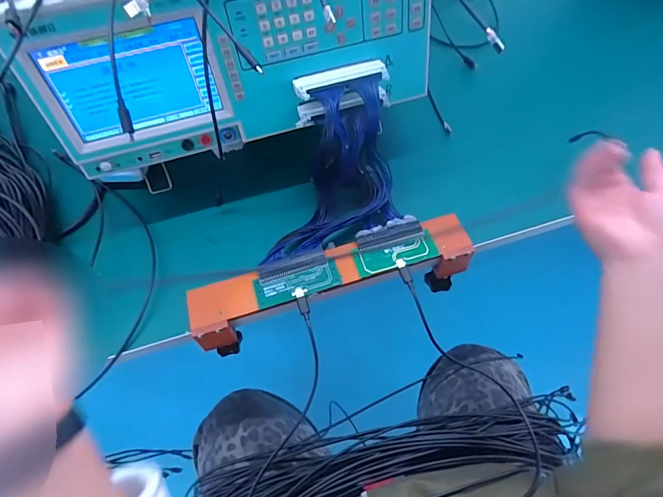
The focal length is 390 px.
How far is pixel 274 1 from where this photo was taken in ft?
1.267

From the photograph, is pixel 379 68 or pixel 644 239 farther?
pixel 379 68

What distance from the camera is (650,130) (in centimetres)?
105.5

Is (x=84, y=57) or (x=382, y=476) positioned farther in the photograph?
(x=382, y=476)

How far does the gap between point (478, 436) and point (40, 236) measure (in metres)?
0.586

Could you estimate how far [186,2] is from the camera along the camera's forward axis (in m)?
0.364

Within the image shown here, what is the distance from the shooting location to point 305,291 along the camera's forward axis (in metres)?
0.449

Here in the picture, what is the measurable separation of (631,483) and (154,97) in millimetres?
551

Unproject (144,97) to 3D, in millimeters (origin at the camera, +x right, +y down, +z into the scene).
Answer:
(-197, -160, 416)

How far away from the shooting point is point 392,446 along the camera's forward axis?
0.480 meters

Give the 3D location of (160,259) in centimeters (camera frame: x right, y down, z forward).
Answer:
(-21.0, 1.4, 48.3)

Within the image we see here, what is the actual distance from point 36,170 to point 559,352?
0.914 meters

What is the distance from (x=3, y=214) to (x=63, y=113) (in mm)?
175

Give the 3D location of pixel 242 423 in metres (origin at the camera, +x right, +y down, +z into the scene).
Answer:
(-0.132, 0.261, 0.585)

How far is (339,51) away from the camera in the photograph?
439 mm

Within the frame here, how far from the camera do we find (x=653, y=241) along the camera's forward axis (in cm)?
33.6

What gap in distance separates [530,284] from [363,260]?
1.529 feet

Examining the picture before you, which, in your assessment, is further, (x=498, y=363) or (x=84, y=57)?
(x=498, y=363)

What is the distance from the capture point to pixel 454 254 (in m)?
0.469

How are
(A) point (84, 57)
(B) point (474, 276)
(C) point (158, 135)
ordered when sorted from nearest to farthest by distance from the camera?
1. (A) point (84, 57)
2. (C) point (158, 135)
3. (B) point (474, 276)

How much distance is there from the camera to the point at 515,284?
0.794 meters

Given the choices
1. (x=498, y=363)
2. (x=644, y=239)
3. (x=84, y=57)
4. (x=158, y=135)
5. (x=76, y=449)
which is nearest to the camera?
(x=76, y=449)

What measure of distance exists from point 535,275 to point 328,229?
19.20 inches
